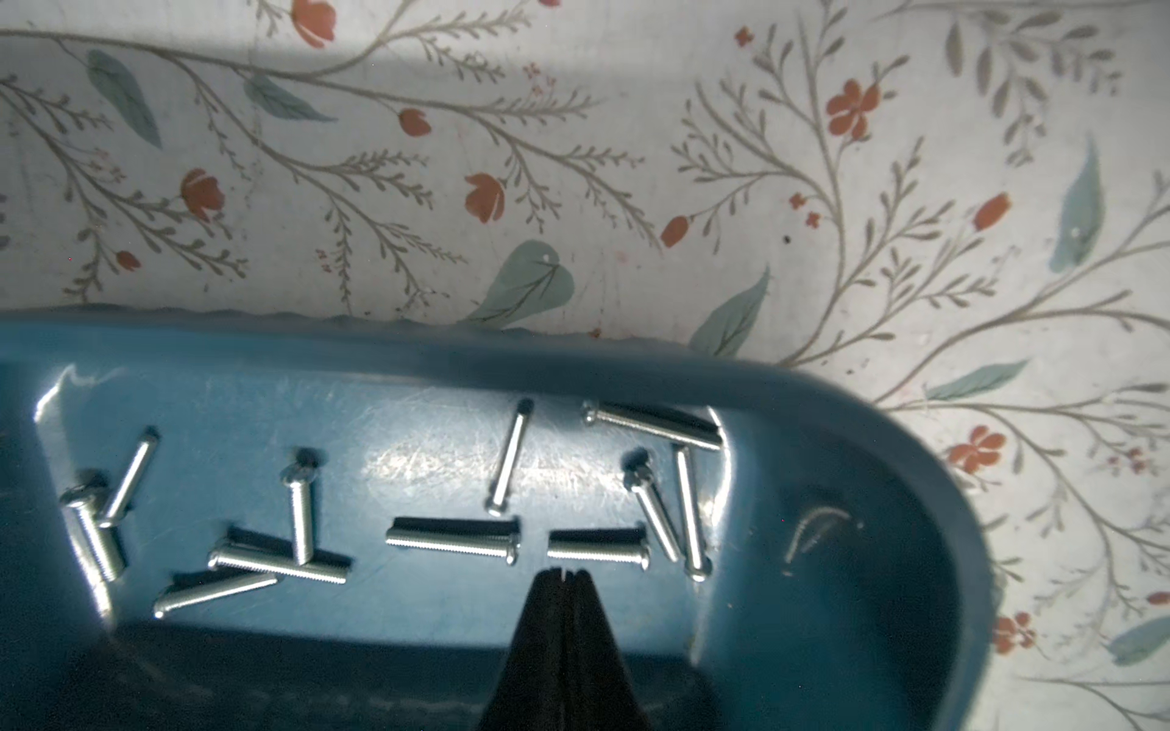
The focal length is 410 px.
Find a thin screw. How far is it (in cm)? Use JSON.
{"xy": [615, 415], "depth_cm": 12.3}
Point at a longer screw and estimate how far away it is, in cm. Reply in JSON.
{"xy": [111, 516], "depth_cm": 13.4}
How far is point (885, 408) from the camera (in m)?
0.128
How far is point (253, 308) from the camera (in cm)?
12.2
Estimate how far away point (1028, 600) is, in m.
0.145
